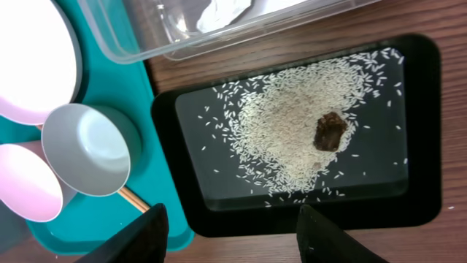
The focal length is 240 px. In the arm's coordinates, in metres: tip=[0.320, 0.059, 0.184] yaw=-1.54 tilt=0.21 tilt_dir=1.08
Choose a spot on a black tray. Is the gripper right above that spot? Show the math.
Black tray: pixel (427, 183)
Spot straight below the gripper: (262, 109)
Offset right in the picture ≈ 0.174 m
Offset up in the picture ≈ -0.063 m
Picture right, in the arm's axes = (cos(yaw), sin(yaw)) = (cos(-1.54), sin(-1.54)) = (0.031, -1.000)
Picture up, in the arm's axes = (-sin(yaw), cos(yaw)) = (1.000, 0.031)
Move = offset right × picture right + offset up × picture up = 0.174 × (0.031, -1.000) + (-0.063) × (1.000, 0.031) = (-0.058, -0.176) m
Target = tip + move = (0.320, 0.059) + (-0.058, -0.176) = (0.262, -0.117) m
Length of the move = √((-0.058)² + (-0.176)²) = 0.185 m
Lined up (within 0.02 m)? 0.185 ≥ 0.02, so no
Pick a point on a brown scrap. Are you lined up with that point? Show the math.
Brown scrap: pixel (330, 131)
Spot straight below the gripper: (262, 109)
Offset right in the picture ≈ 0.073 m
Offset up in the picture ≈ -0.016 m
Picture right, in the arm's axes = (cos(yaw), sin(yaw)) = (cos(-1.54), sin(-1.54)) = (0.031, -1.000)
Picture up, in the arm's axes = (-sin(yaw), cos(yaw)) = (1.000, 0.031)
Move = offset right × picture right + offset up × picture up = 0.073 × (0.031, -1.000) + (-0.016) × (1.000, 0.031) = (-0.014, -0.073) m
Target = tip + move = (0.320, 0.059) + (-0.014, -0.073) = (0.306, -0.014) m
Length of the move = √((-0.014)² + (-0.073)²) = 0.074 m
Lined up (within 0.02 m)? 0.074 ≥ 0.02, so no
